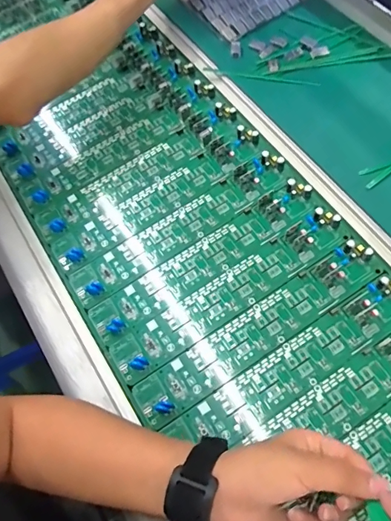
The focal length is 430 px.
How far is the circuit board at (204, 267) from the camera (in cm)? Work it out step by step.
Edge pixels: (97, 208), (321, 209)
Actual size ≈ 24.1 cm
Apparent size = √((321 - 97)² + (209 - 208)²) = 224 px
Distance from the camera = focal length · actual size / apparent size = 430 · 24.1 / 224 = 46.3 cm
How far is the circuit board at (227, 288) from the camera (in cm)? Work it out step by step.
Edge pixels: (206, 362), (327, 246)
Actual size ≈ 17.2 cm
Apparent size = √((327 - 206)² + (362 - 246)²) = 168 px
Distance from the camera = focal length · actual size / apparent size = 430 · 17.2 / 168 = 44.0 cm
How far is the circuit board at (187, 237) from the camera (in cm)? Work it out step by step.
Edge pixels: (69, 275), (280, 184)
Actual size ≈ 25.8 cm
Apparent size = √((280 - 69)² + (275 - 184)²) = 230 px
Distance from the camera = focal length · actual size / apparent size = 430 · 25.8 / 230 = 48.2 cm
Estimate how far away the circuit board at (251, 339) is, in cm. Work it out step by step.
Edge pixels: (135, 408), (360, 263)
Actual size ≈ 26.4 cm
Apparent size = √((360 - 135)² + (408 - 263)²) = 268 px
Distance from the camera = focal length · actual size / apparent size = 430 · 26.4 / 268 = 42.4 cm
